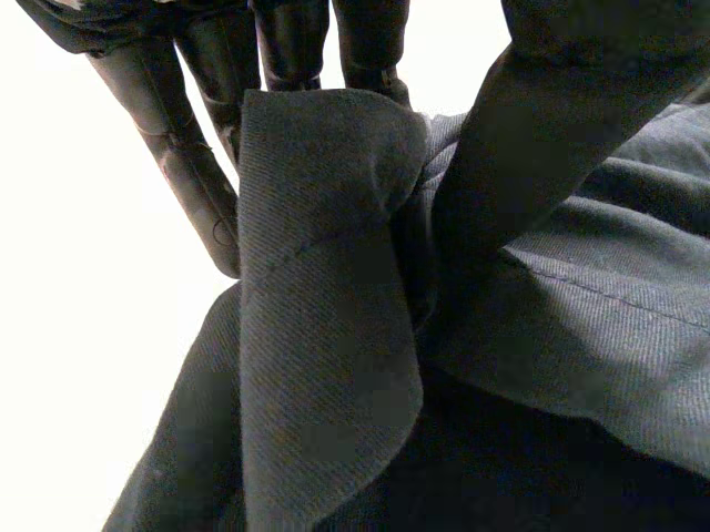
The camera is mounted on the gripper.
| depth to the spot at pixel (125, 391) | 26.1 in |
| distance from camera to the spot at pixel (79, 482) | 24.2 in |
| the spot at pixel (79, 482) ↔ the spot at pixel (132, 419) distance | 4.0 in |
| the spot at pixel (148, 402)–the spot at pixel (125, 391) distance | 1.5 in |
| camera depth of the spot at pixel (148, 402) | 26.3 in |
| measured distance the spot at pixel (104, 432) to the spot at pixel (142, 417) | 2.1 in |
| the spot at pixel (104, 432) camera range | 25.3 in |
